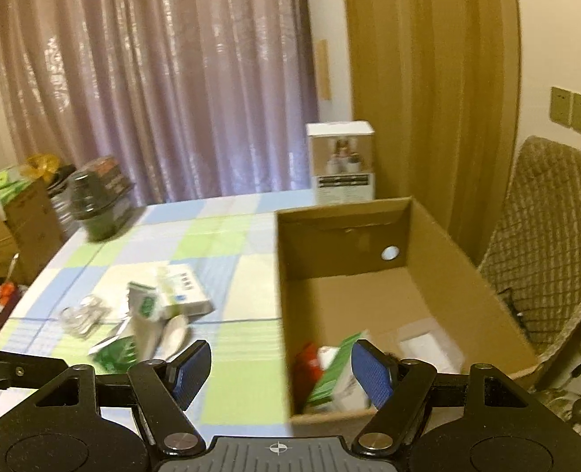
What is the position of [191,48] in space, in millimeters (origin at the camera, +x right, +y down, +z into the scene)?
(-457, -912, 1370)

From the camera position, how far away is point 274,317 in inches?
18.59

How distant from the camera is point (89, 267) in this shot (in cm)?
62.9

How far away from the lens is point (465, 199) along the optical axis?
880mm

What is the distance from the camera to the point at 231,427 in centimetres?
31.7

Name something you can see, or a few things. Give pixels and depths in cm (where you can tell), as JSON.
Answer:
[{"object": "quilted chair", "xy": [559, 248], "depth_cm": 56.4}, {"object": "clear plastic case", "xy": [425, 345]}, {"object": "green carton", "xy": [332, 376], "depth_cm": 29.8}, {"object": "white product box", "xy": [341, 159], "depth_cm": 65.9}]

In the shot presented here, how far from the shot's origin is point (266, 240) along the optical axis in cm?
65.6

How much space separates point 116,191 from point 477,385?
0.821 m

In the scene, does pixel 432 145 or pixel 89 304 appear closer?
pixel 89 304

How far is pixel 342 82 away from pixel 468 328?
711 mm

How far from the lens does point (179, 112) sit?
4.943 feet

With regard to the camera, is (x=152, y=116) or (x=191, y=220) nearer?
(x=191, y=220)

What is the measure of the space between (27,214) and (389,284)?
1.420m

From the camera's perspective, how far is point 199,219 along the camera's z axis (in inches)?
29.94

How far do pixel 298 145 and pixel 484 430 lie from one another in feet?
5.386

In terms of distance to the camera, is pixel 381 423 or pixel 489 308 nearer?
pixel 381 423

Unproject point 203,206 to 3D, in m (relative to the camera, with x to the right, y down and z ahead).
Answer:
(-0.220, -0.078, 0.824)

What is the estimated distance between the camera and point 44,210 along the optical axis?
1.248m
